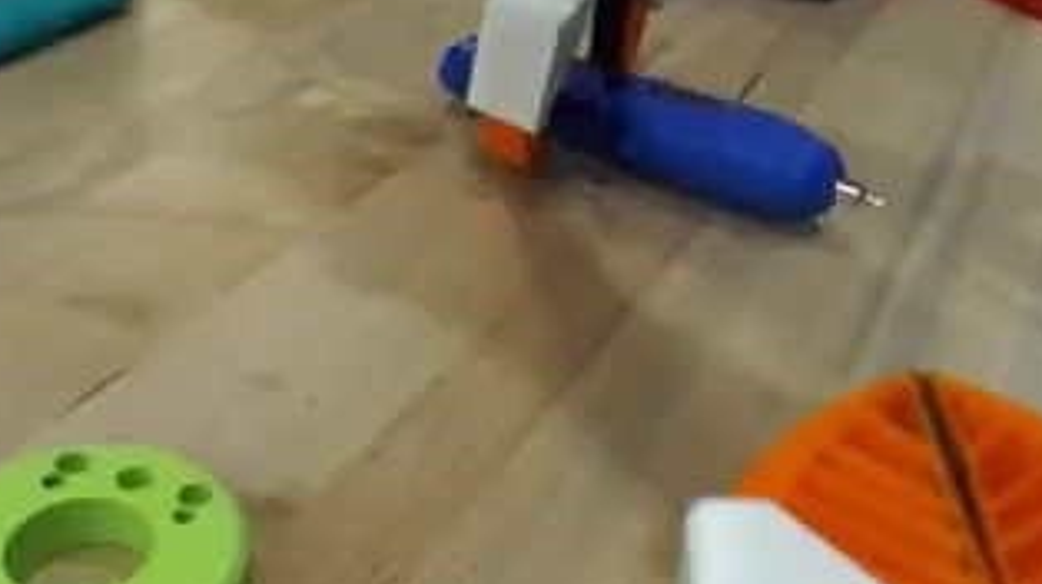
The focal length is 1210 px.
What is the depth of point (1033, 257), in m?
0.580
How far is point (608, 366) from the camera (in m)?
0.468
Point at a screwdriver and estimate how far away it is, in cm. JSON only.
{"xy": [721, 150], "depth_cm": 55.0}
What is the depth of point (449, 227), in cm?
53.0
